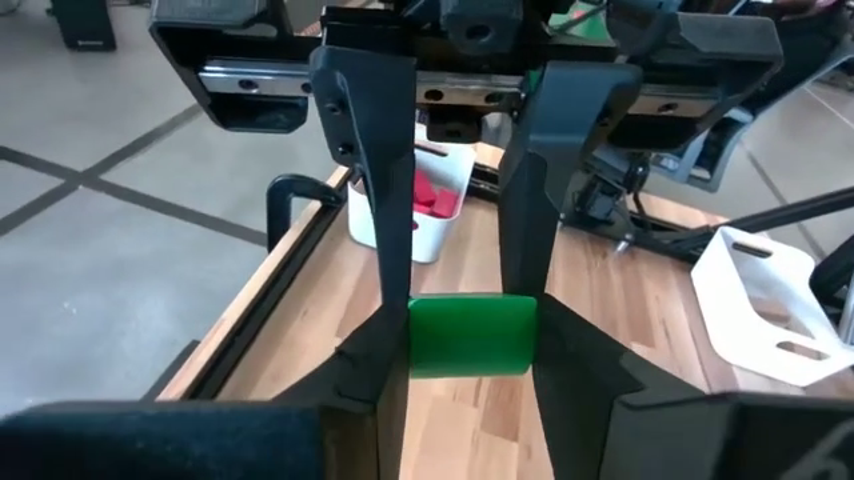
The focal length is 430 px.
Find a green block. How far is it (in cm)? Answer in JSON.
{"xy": [470, 335], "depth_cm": 9.7}
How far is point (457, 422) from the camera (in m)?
0.414
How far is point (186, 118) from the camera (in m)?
2.291
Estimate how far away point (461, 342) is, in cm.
9.7
